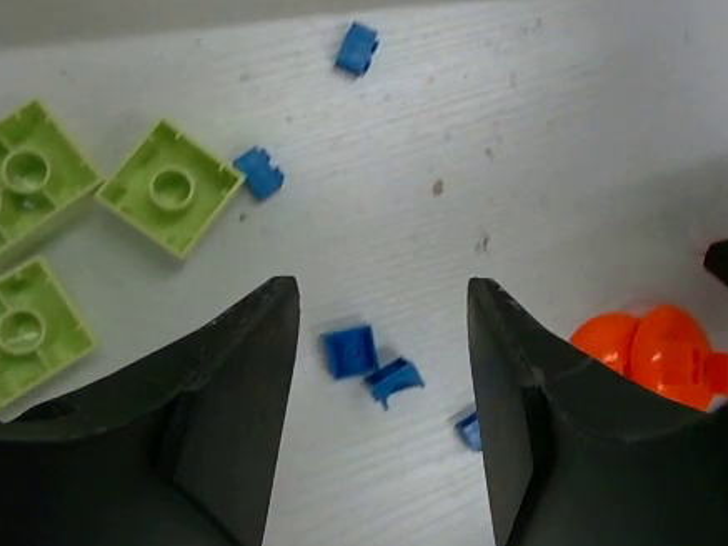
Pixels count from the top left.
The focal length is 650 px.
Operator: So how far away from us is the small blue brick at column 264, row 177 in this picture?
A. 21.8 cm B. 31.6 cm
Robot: A.
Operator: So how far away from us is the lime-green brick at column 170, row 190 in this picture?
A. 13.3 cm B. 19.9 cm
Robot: B.
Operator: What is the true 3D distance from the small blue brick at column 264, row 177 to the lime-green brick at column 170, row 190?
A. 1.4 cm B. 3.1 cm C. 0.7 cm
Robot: B.
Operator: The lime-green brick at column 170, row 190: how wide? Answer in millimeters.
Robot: 30 mm
